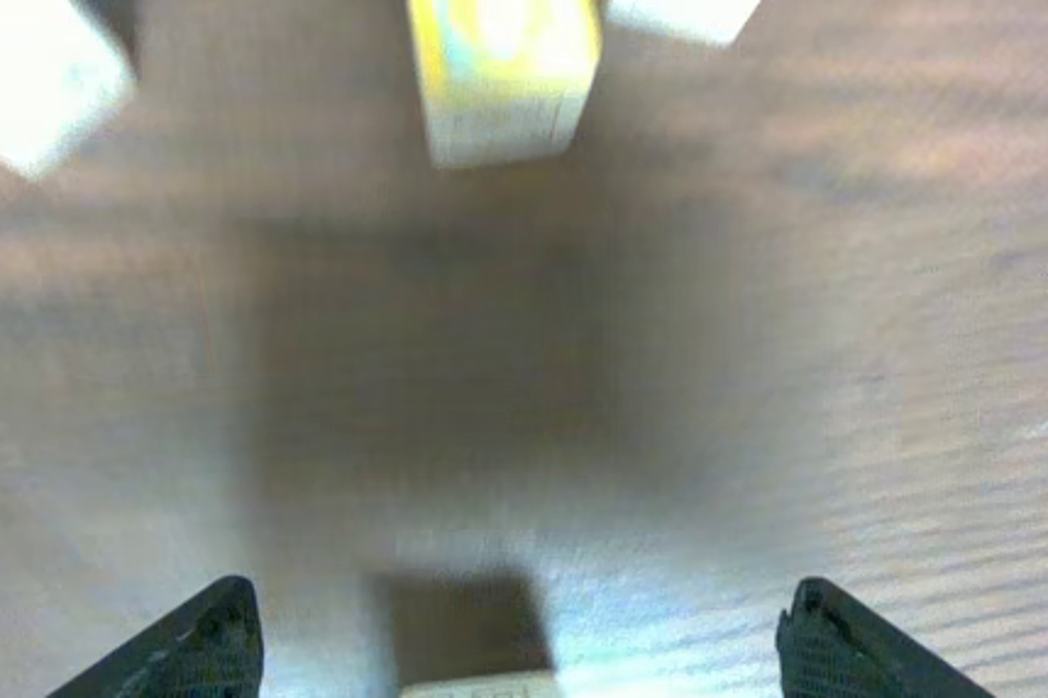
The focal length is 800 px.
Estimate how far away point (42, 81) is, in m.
0.14
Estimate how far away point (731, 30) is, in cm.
16.8
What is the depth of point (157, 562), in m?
0.15
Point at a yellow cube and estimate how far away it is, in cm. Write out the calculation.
Location: (502, 6)
Edges: (416, 44), (597, 17)
Apparent size = √((597 − 416)² + (44 − 17)²) = 183 px
Actual size ≈ 3.1 cm
Distance from the camera = focal length × actual size ÷ apparent size = 800 × 3.1 ÷ 183 = 13.6 cm
